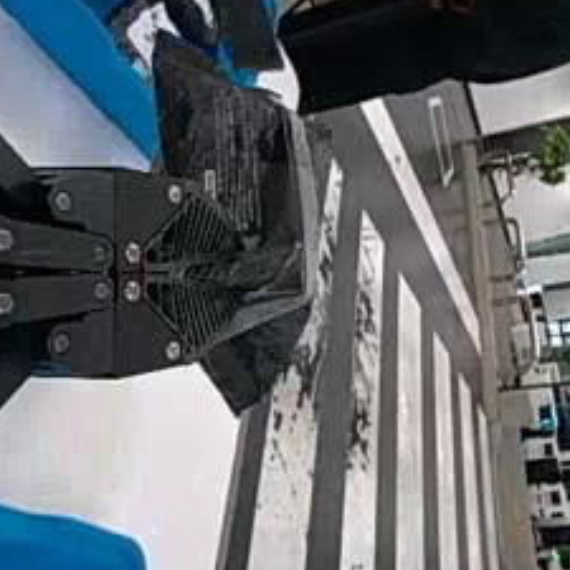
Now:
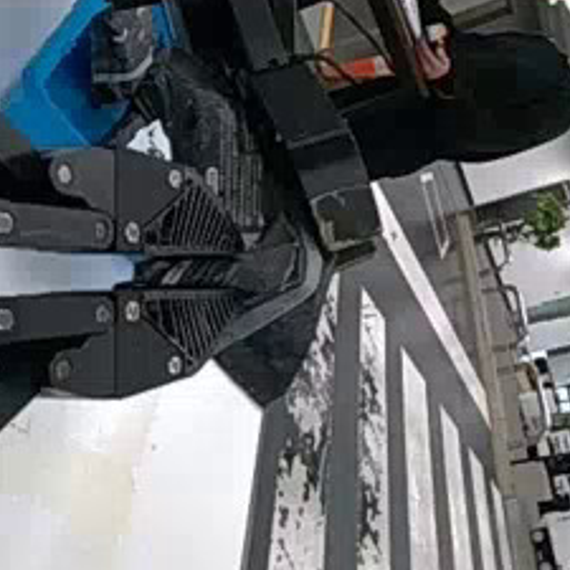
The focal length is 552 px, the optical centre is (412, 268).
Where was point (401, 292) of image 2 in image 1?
[401, 216]
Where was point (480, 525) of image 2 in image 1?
[464, 443]
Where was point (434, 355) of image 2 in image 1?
[431, 282]
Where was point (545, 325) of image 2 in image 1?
[543, 261]
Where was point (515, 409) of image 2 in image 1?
[506, 339]
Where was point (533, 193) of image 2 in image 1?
[542, 126]
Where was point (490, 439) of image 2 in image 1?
[480, 366]
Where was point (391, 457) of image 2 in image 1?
[383, 375]
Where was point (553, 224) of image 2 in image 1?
[560, 159]
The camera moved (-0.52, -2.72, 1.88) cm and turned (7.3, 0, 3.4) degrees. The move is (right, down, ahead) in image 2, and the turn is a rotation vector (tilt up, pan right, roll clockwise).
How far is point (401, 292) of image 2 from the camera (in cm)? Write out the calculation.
Match in image 1: (401, 216)
Lens distortion: small
With the camera's turn undone = (401, 216) rotated by (-7.3, 0, -3.4) degrees = (400, 287)
Disparity in y = 287 - 292 = -5 px, too small to triangulate
Estimated depth ≈ 463.3 cm
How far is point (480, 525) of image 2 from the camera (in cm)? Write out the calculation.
Match in image 1: (464, 443)
Lens distortion: small
With the camera's turn undone = (464, 443) rotated by (-7.3, 0, -3.4) degrees = (480, 520)
Disparity in y = 520 - 525 = -5 px, too small to triangulate
Estimated depth ≈ 498.6 cm
